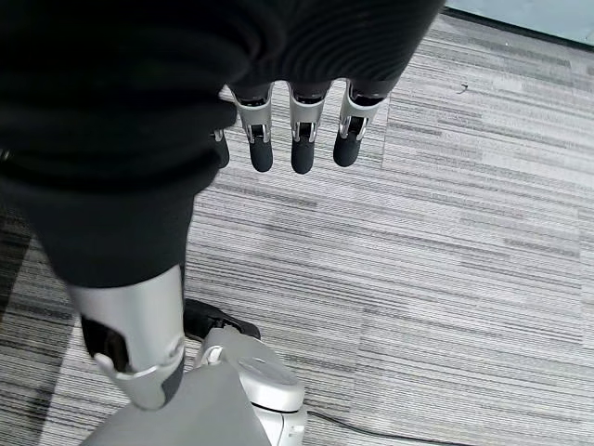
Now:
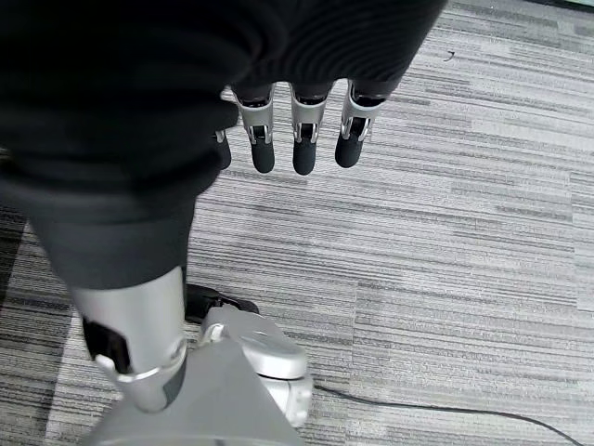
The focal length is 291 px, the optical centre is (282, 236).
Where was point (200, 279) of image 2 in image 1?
[204, 295]
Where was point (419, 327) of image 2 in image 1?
[424, 358]
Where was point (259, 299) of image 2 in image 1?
[262, 319]
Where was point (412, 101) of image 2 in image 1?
[424, 131]
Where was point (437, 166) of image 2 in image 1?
[446, 196]
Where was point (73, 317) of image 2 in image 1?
[75, 327]
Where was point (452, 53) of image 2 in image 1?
[465, 86]
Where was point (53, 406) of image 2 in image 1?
[48, 417]
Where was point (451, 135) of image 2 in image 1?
[461, 166]
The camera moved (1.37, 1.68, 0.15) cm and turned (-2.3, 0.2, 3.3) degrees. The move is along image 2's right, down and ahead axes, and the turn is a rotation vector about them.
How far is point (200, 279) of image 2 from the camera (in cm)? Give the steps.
Same point in image 1: (204, 295)
Lens distortion: small
With the camera's turn undone = (204, 295) rotated by (2.3, -0.2, -3.3) degrees = (207, 287)
Parallax in y = 287 - 279 = 8 px, too small to triangulate
Depth by eye ≈ 57.5 cm
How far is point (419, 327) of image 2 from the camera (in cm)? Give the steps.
Same point in image 1: (424, 358)
Lens distortion: small
With the camera's turn undone = (424, 358) rotated by (2.3, -0.2, -3.3) degrees = (427, 336)
Parallax in y = 336 - 327 = 9 px, too small to triangulate
Depth by eye ≈ 55.7 cm
